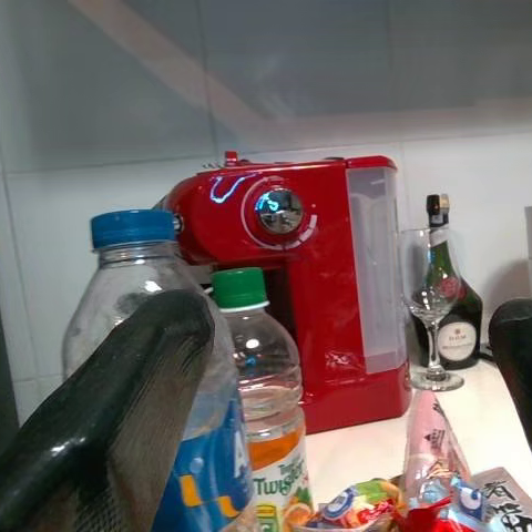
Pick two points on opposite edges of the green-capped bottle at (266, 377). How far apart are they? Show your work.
Actual span ≈ 13.4 cm
Edges: (244, 268), (293, 509)
Span in pixels = √((293 - 244)² + (509 - 268)²) = 246 px
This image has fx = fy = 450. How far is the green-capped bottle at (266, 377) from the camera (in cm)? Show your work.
Distance from the camera = focal length · actual span / span in pixels = 450 · 13.4 / 246 = 24.5 cm
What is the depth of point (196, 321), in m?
0.088
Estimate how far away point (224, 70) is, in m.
0.636
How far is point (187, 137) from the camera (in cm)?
63.2
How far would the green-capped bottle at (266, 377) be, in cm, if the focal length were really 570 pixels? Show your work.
Distance from the camera = focal length · actual span / span in pixels = 570 · 13.4 / 246 = 31.0 cm
